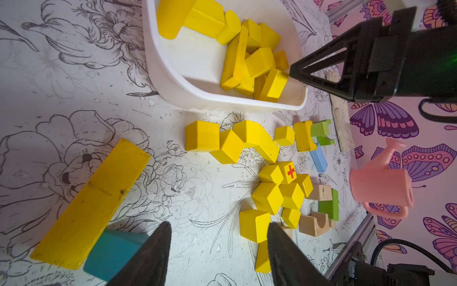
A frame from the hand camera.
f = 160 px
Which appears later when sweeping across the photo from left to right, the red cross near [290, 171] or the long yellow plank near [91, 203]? The red cross
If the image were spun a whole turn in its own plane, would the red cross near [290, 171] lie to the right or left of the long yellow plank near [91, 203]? Right
